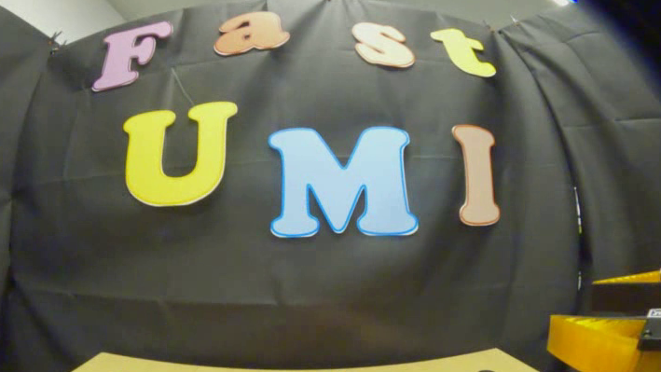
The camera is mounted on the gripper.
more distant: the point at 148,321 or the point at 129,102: The point at 129,102.
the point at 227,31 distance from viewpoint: 0.85 m.
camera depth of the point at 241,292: 0.68 m.
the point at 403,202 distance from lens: 0.76 m.
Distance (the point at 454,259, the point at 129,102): 1.10 m.
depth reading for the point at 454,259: 0.75 m.
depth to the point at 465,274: 0.75 m.
